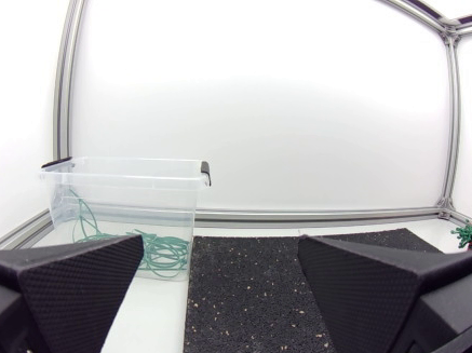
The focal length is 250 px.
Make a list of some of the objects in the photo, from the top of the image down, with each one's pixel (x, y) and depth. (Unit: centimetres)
1. clear plastic bin: [91, 198]; 32.2 cm
2. green cable: [161, 253]; 35.6 cm

